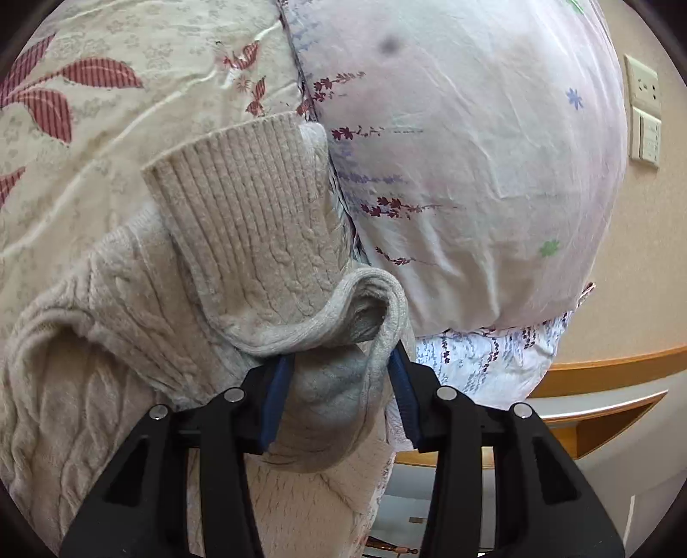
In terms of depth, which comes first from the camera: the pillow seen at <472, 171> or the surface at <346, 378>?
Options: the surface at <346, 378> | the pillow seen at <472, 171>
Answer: the surface at <346, 378>
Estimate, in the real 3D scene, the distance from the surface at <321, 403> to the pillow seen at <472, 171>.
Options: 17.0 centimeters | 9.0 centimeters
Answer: 17.0 centimeters
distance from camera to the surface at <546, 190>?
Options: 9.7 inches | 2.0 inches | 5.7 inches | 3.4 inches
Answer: 5.7 inches
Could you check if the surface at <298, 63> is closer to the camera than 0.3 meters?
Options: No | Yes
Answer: Yes
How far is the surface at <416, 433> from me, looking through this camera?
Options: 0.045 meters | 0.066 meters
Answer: 0.066 meters
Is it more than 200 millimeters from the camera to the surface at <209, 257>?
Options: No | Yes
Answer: No
